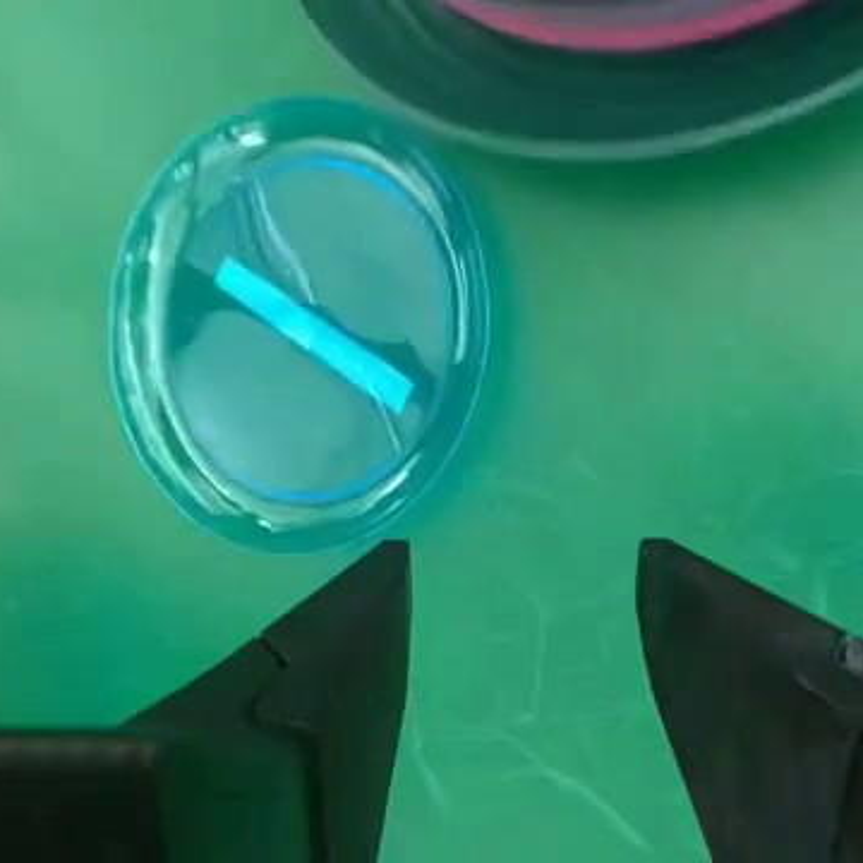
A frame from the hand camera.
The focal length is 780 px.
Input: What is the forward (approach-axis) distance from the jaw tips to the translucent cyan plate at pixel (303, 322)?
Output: Roughly 18.5 centimeters
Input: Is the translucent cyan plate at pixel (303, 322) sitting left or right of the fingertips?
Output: Left
